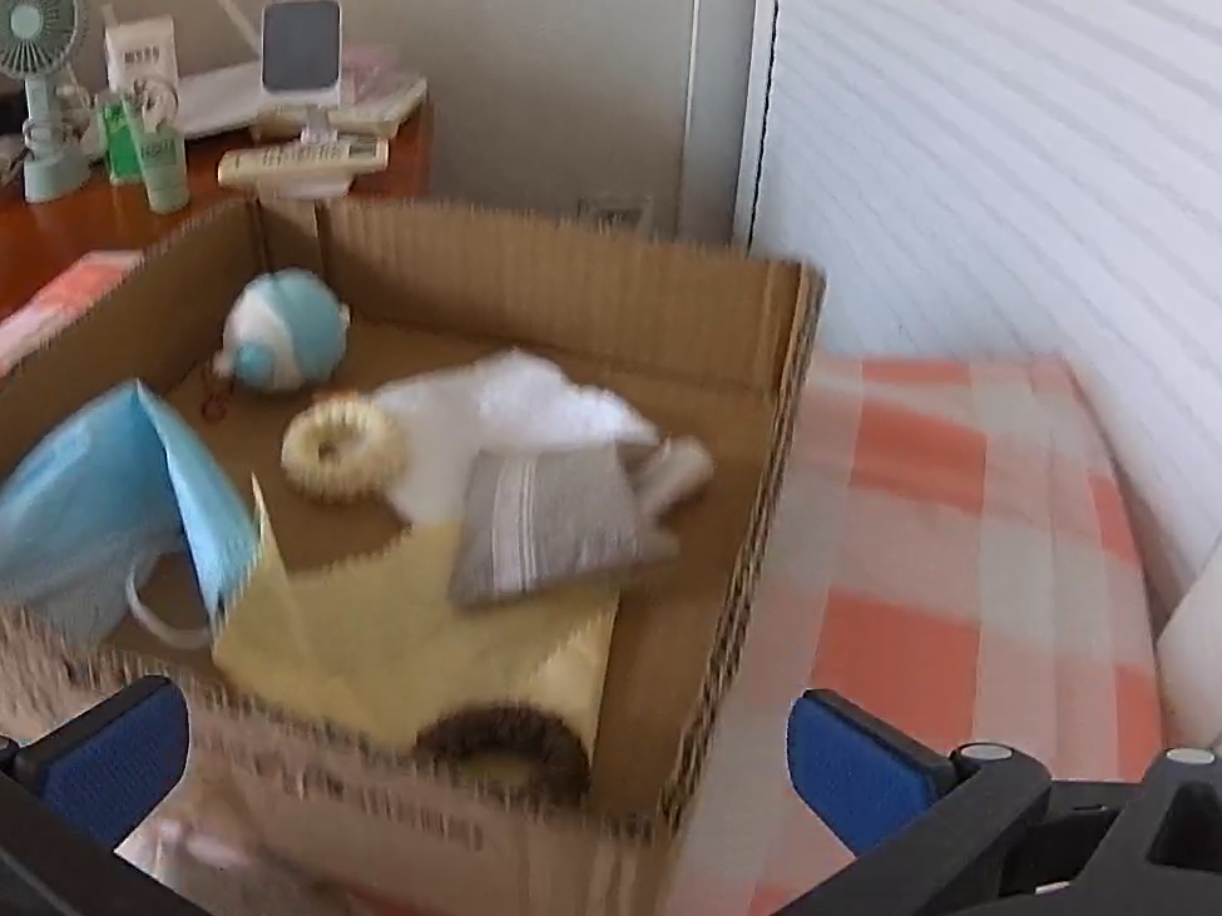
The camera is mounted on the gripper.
Q: The plush ball: how wide? No need to be exact.
A: My estimate is 47mm.
Q: Identify the one closer to the camera: the white cloth near (513, 406) or the blue face mask.
A: Should be the blue face mask.
Q: Report the point-to-point distance between the blue face mask near (85, 519) and the yellow cloth near (424, 642). No need to be exact.
A: Somewhere around 111mm.
